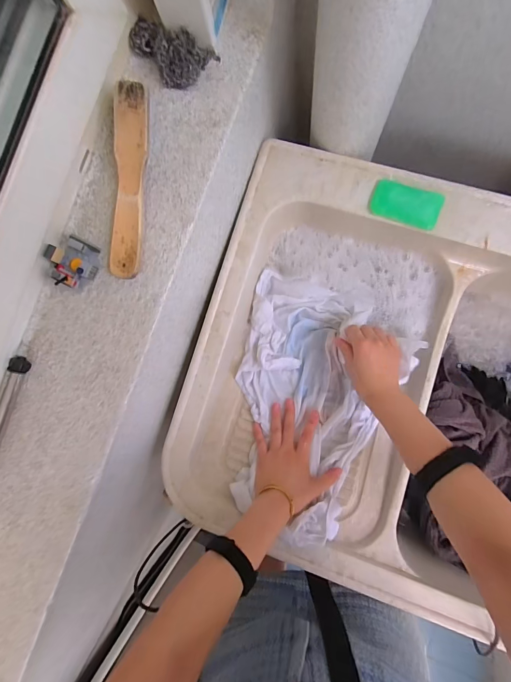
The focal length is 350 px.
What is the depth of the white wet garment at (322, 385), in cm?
56.0
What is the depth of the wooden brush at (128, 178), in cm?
39.6
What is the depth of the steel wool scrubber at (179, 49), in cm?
40.5
